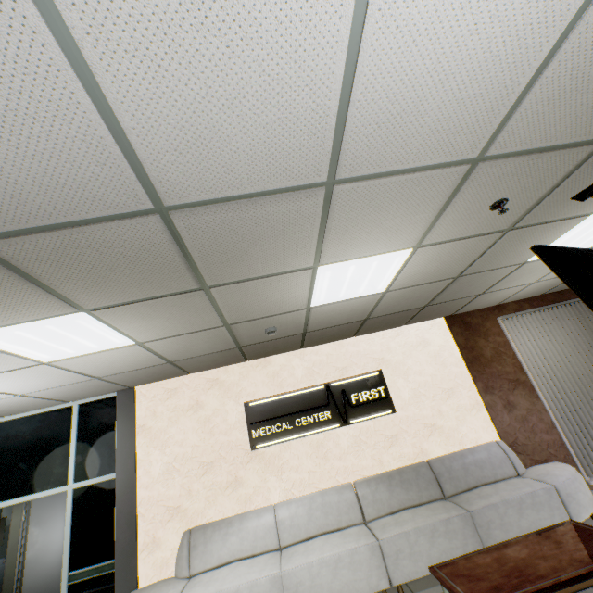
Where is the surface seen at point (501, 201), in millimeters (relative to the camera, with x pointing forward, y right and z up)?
(2455, 1699, 786)

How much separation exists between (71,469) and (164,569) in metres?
2.05

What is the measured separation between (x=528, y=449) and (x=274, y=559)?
4.31 metres

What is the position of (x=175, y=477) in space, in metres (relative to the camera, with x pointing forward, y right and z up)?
(4.56, -1.86, -2.79)

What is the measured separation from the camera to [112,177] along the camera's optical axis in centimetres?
143

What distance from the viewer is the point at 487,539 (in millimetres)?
3609

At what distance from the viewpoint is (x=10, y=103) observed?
42.2 inches

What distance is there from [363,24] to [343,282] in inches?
88.5

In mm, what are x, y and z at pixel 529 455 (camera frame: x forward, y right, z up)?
(4832, 3798, -2590)

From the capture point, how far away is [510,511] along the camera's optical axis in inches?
147

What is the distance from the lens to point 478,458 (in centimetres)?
459

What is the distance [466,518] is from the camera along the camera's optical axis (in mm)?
3697

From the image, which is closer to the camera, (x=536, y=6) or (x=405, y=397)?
(x=536, y=6)

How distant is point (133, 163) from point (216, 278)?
1195mm

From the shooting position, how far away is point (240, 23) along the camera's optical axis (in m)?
1.02

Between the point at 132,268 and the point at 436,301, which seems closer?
the point at 132,268

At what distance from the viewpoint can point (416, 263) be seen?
10.5 ft

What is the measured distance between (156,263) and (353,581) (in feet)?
13.4

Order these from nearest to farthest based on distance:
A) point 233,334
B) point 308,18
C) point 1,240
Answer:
point 308,18 → point 1,240 → point 233,334

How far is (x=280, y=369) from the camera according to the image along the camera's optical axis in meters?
5.29

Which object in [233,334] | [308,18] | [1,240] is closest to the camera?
[308,18]

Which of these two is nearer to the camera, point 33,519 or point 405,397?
point 405,397

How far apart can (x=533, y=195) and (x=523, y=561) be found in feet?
10.3
